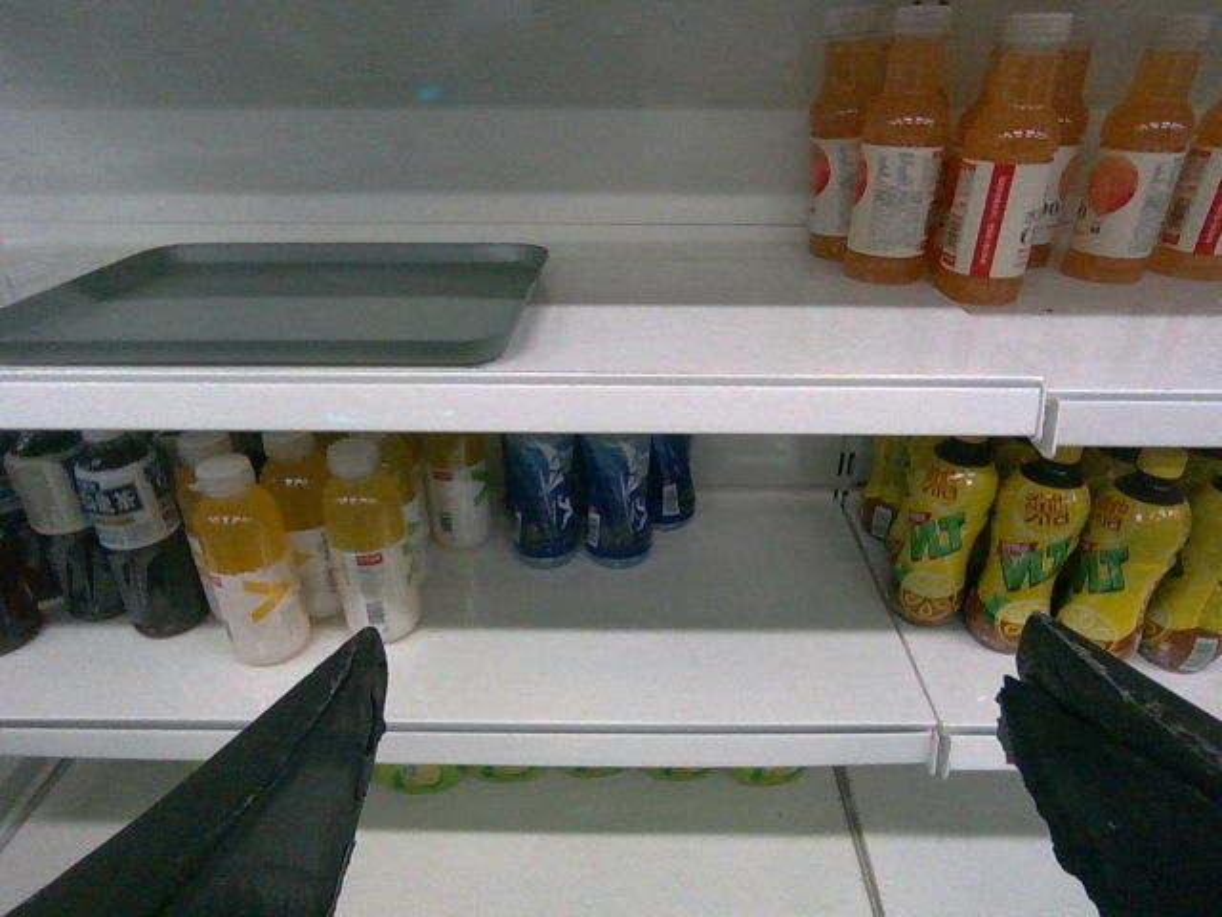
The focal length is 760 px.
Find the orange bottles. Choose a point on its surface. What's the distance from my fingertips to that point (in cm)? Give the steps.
Where the fingertips would meet: pixel (689, 642), depth ≈ 10.1 cm
Orange bottles: pixel (993, 155), depth ≈ 55.5 cm
Ahead = object depth − fingertip depth = 55.5 − 10.1 = 45.4 cm
Right of the fingertips ≈ 26.4 cm
Down from the fingertips ≈ -25.4 cm
Distance = √(ahead² + right² + down²) = √(45.4² + 26.4² + (-25.4)²) = 58.3 cm
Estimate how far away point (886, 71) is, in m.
0.585
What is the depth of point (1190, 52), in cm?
57.4
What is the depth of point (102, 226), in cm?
76.1
